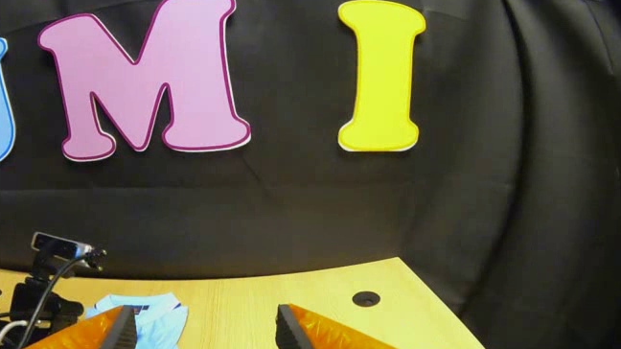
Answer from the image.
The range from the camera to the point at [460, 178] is 26.4 inches.
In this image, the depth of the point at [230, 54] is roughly 17.2 inches.
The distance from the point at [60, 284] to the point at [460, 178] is 38.2 inches.
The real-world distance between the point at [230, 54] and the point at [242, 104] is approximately 3.8 inches.
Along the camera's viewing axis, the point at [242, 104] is 18.6 inches out.
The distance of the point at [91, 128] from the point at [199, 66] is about 8.6 inches.
